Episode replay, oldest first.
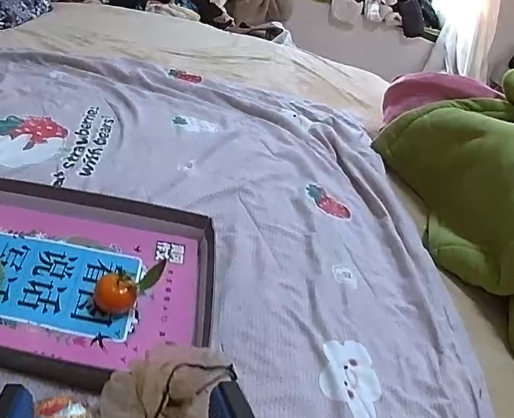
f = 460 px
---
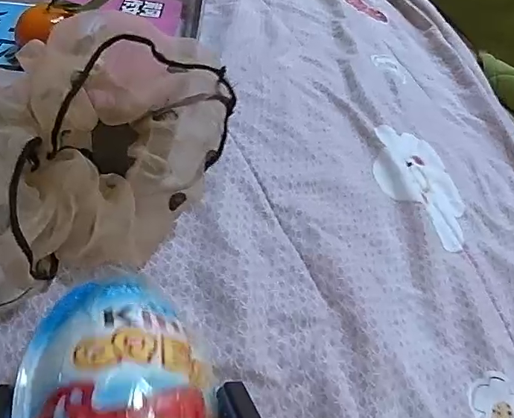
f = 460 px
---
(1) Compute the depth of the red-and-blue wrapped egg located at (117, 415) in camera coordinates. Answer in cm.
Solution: Approximately 8 cm.
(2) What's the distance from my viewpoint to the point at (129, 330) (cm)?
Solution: About 10 cm.
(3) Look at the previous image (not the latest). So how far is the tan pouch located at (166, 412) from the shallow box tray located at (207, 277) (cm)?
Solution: 18 cm
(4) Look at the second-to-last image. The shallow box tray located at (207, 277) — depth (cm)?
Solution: Depth: 44 cm.
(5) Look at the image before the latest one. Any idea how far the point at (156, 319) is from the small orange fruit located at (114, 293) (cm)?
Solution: Estimated: 5 cm.
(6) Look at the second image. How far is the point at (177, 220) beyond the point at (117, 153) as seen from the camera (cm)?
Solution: By about 3 cm.
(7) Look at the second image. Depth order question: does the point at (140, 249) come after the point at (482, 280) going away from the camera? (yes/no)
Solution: no
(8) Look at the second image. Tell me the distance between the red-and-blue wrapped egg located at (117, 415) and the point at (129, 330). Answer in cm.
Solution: About 2 cm.
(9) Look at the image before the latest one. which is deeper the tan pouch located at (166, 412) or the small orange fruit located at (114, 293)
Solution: The small orange fruit is the farther one.
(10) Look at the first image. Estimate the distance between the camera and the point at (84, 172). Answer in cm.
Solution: Roughly 56 cm from the viewpoint.
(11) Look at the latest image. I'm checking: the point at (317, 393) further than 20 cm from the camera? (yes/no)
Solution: no
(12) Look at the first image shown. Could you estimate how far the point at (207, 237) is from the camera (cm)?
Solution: That's 50 cm.
